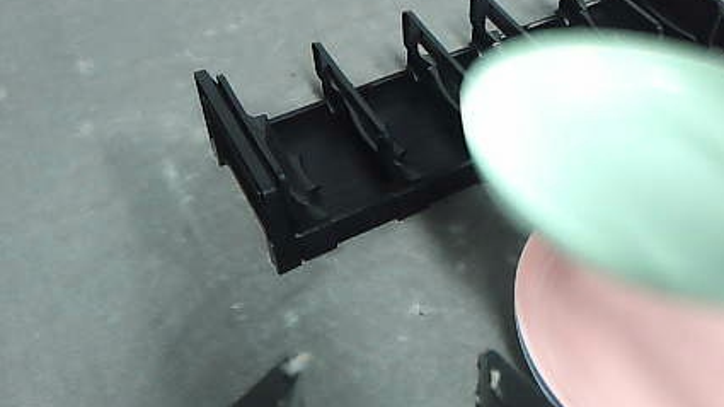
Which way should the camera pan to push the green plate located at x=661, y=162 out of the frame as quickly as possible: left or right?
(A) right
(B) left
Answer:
B
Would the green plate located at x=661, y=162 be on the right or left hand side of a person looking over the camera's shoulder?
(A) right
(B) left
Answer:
A
